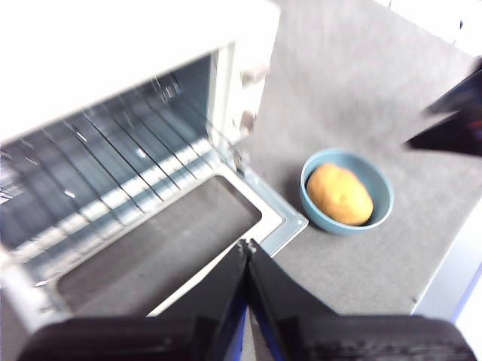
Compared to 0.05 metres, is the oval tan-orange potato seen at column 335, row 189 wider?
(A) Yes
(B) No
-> A
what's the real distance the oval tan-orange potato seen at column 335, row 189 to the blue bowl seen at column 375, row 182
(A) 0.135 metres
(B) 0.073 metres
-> B
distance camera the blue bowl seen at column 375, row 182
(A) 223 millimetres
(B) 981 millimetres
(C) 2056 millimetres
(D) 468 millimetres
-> D
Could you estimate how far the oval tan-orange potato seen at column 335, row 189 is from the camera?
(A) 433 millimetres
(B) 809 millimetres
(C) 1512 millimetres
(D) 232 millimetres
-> A
